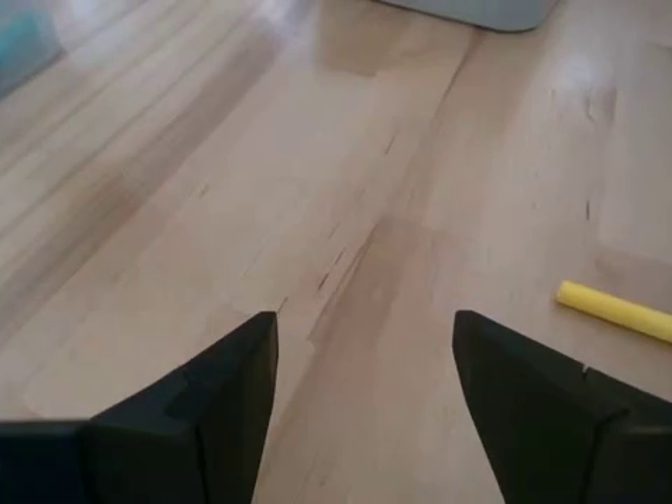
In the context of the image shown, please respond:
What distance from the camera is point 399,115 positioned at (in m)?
0.262

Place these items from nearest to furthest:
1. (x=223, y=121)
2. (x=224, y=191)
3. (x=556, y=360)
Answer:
1. (x=556, y=360)
2. (x=224, y=191)
3. (x=223, y=121)

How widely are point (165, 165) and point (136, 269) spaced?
68 mm

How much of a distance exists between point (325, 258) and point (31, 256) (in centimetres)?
13.5

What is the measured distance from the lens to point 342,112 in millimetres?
265

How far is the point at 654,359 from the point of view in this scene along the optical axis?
0.554 ft

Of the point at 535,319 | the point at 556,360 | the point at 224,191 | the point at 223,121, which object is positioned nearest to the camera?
the point at 556,360

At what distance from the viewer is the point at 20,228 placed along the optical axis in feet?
0.708

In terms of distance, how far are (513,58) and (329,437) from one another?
264 millimetres

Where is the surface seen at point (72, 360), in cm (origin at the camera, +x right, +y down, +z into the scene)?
(-10.3, 4.2, 17.3)

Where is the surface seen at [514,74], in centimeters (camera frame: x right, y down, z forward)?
(11.1, -11.1, 28.4)

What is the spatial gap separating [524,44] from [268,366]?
30.3 cm

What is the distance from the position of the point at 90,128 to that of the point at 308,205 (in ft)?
0.481

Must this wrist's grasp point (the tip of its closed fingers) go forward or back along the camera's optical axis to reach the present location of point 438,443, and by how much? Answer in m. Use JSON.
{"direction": "forward", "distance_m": 0.043}

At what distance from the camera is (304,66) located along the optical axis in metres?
0.297

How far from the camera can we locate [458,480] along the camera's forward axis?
14.5 centimetres

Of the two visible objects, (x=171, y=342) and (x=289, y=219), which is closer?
(x=171, y=342)

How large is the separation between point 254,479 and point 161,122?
232 millimetres

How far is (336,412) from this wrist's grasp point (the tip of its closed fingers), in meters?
0.062

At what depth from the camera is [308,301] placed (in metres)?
0.187

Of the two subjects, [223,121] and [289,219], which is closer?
[289,219]

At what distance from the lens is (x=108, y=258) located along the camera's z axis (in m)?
0.203

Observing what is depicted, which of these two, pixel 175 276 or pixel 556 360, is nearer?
pixel 556 360

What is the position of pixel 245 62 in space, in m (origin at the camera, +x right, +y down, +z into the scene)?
(-0.060, -0.126, 0.302)

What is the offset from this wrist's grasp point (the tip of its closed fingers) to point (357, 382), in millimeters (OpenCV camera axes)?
(0, 28, 56)

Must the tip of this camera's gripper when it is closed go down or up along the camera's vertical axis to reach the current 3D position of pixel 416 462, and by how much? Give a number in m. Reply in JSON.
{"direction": "down", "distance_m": 0.049}

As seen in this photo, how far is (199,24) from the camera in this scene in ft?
1.105
